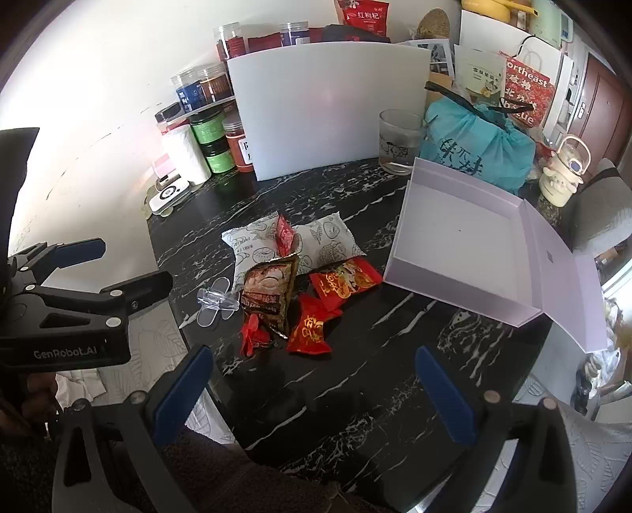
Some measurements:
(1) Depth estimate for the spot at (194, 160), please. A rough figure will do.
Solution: The camera is 0.40 metres from the spot at (194, 160).
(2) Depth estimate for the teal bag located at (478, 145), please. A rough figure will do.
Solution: The camera is 0.27 metres from the teal bag located at (478, 145).
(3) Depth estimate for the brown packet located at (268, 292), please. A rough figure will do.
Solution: The camera is 0.25 metres from the brown packet located at (268, 292).
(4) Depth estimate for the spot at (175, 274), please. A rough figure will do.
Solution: The camera is 0.34 metres from the spot at (175, 274).
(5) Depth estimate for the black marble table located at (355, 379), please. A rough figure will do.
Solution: The camera is 0.25 metres from the black marble table located at (355, 379).
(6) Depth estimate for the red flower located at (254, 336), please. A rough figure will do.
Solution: The camera is 0.26 metres from the red flower located at (254, 336).
